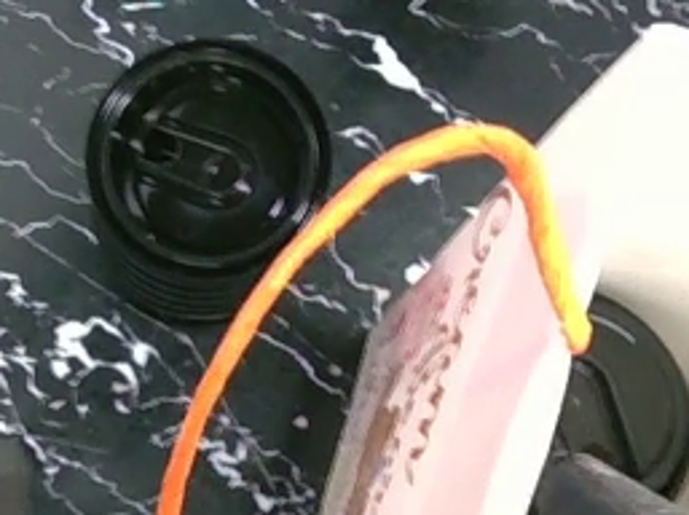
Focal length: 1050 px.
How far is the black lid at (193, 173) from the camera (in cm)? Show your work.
Real size ~ 9.5 cm
Edges: (119, 266), (280, 65)
Size in pixels = sqrt((280 - 119)**2 + (266 - 65)**2) = 258 px
Distance from the camera = focal length * real size / size in pixels = 1050 * 9.5 / 258 = 38.7 cm
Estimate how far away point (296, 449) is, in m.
0.444
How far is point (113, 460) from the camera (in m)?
0.436
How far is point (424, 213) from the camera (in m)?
0.470
